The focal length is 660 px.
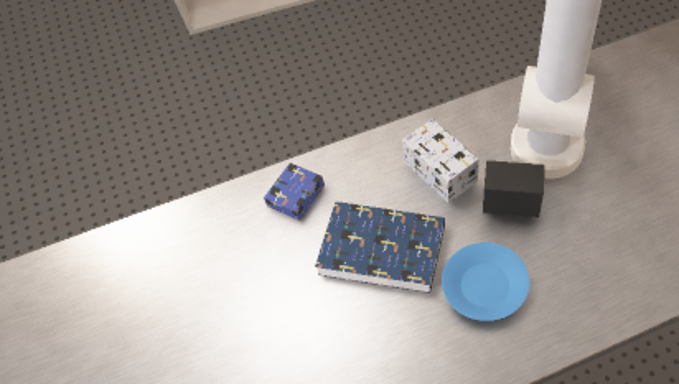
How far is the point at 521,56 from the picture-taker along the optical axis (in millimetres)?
2324

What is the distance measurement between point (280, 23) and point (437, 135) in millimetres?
1536

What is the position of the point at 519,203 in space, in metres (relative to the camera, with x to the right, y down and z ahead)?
(0.308, 0.017, 1.106)

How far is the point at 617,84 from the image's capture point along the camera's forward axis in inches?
50.13

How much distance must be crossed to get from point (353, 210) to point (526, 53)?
142.9 cm

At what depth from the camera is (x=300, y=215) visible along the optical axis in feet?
3.94

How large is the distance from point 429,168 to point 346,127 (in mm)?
1116

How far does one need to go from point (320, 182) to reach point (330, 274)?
7.28 inches

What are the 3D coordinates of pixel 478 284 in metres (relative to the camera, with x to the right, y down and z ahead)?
(0.230, 0.152, 1.070)

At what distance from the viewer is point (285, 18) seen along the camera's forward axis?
2.59 meters

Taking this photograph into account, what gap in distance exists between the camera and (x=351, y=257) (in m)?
1.11

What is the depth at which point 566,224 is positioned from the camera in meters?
1.11

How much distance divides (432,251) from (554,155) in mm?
292

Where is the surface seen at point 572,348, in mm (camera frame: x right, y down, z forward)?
(367, 245, 983)

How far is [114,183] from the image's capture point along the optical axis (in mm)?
2259

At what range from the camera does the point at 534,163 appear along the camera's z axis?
1.10 meters

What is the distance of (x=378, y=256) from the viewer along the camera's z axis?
1102mm
